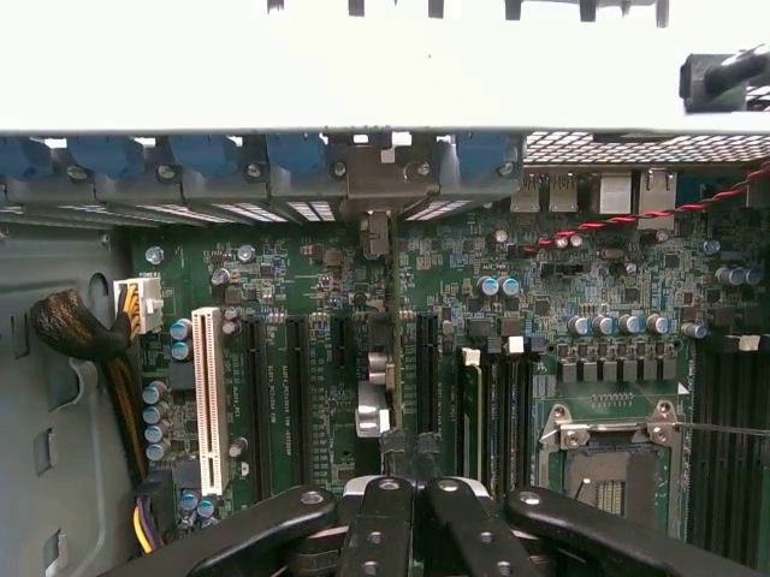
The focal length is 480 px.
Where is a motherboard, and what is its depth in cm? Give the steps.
Position in the image: (520, 367)
Edge pixels: (141, 364), (701, 370)
Span in pixels = √((701 − 141)² + (370 − 364)²) = 560 px
True span ≈ 27.9 cm
Depth = focal length × true span ÷ span in pixels = 480 × 27.9 ÷ 560 = 23.9 cm
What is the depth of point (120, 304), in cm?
19.0
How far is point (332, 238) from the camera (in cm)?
22.4
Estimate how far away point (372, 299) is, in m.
0.227
